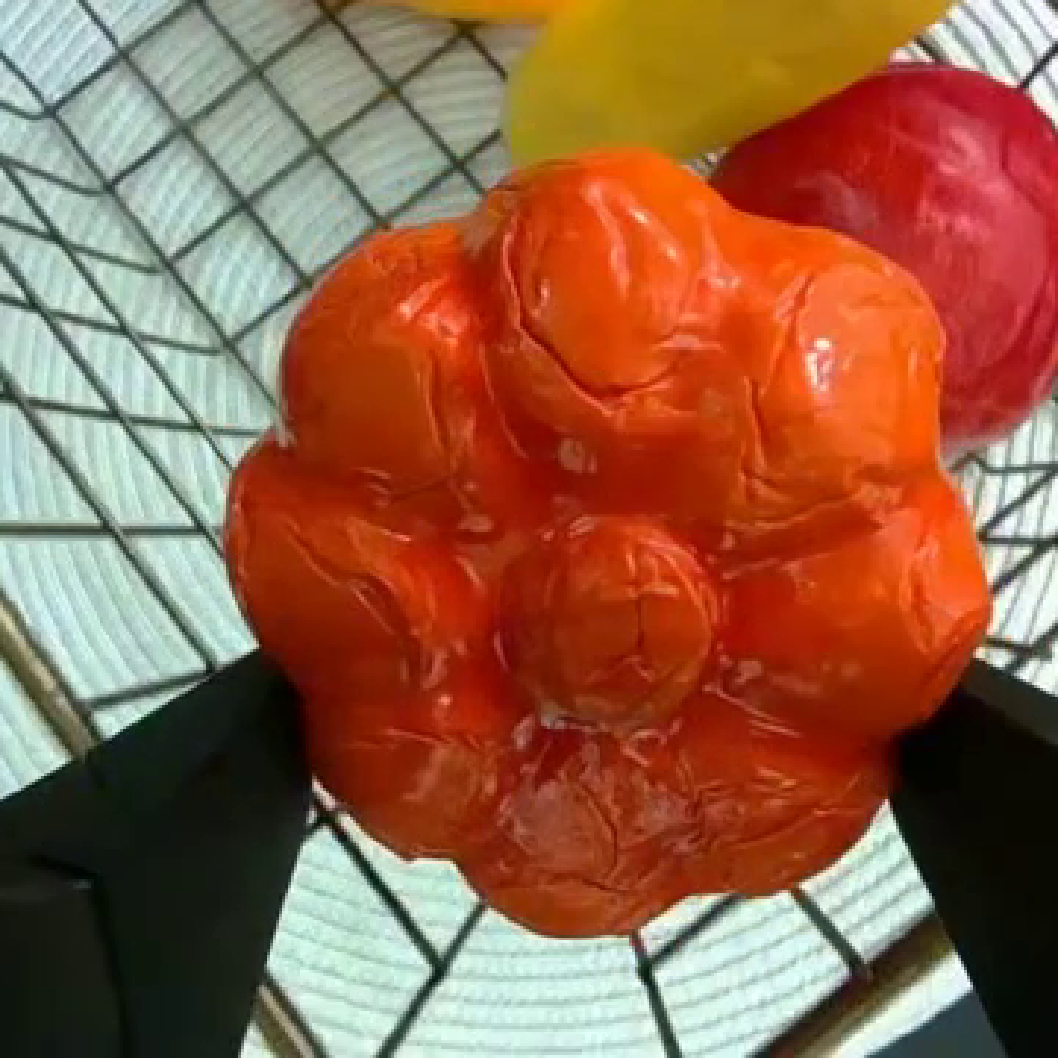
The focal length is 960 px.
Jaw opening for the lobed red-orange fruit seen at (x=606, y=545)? 6.3 cm
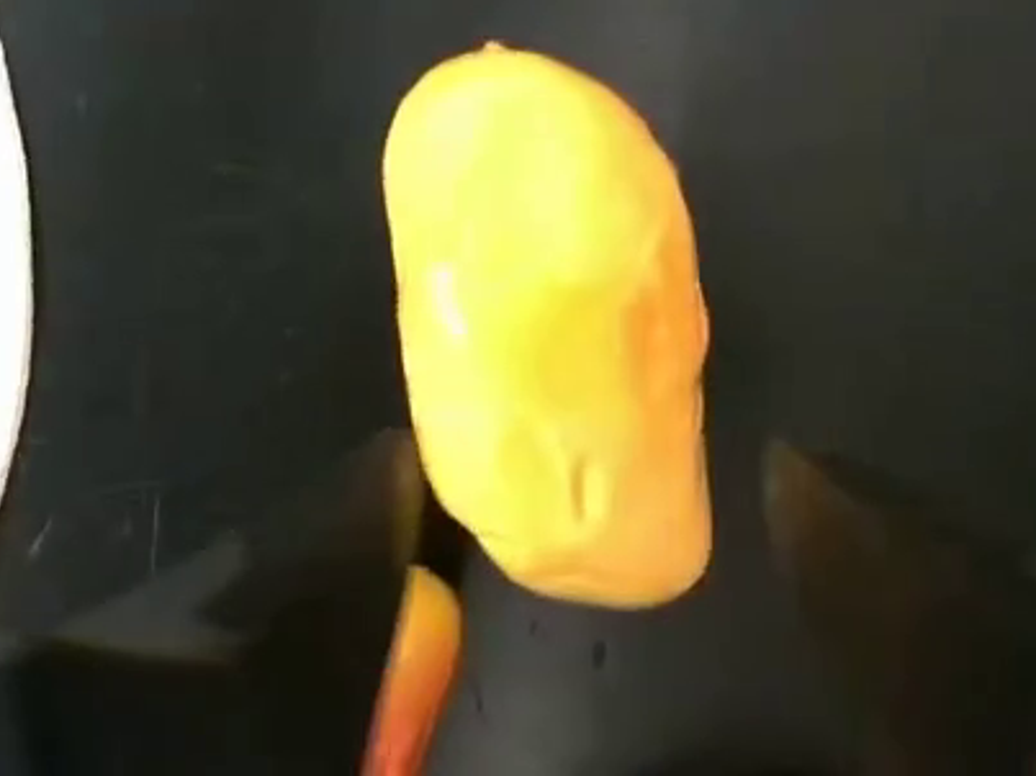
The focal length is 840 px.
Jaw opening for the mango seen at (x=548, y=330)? 5.9 cm
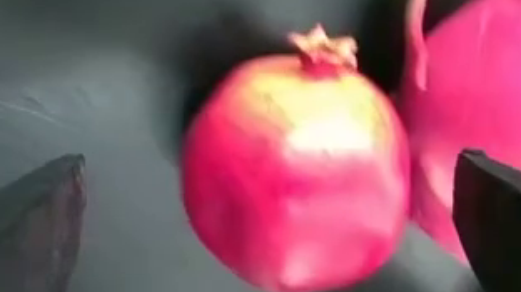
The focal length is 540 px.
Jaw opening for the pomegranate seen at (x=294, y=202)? 8.3 cm
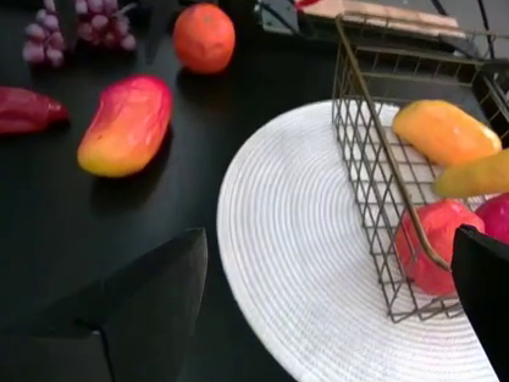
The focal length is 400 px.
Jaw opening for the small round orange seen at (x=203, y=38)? 7.0 cm
